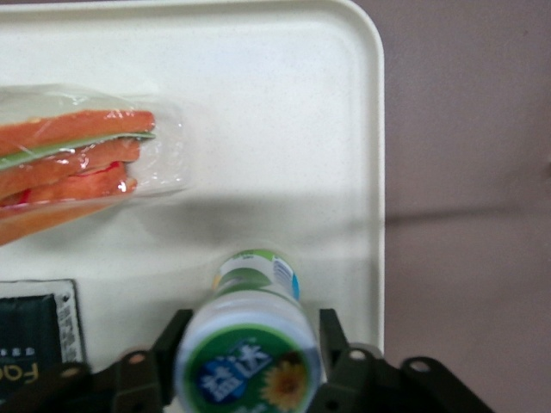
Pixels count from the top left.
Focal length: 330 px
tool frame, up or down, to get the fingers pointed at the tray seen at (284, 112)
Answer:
You'd move up.
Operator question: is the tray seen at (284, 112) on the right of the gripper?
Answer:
yes
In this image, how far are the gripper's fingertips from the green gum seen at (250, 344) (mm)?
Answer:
Something like 39 mm.
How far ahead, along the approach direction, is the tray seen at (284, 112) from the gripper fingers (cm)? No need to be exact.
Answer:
4 cm or so.
